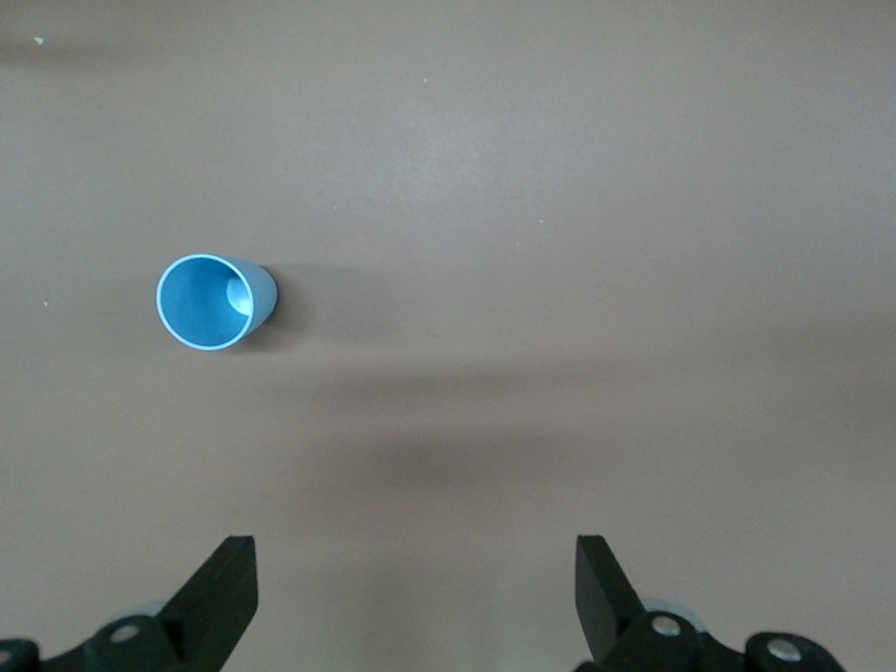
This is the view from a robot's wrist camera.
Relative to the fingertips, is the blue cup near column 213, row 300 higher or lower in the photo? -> higher
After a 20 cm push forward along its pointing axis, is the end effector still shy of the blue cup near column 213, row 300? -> yes
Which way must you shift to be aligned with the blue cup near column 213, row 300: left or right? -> left
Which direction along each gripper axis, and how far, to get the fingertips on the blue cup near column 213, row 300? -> left by 21.7 cm, up by 7.1 cm, forward by 35.7 cm
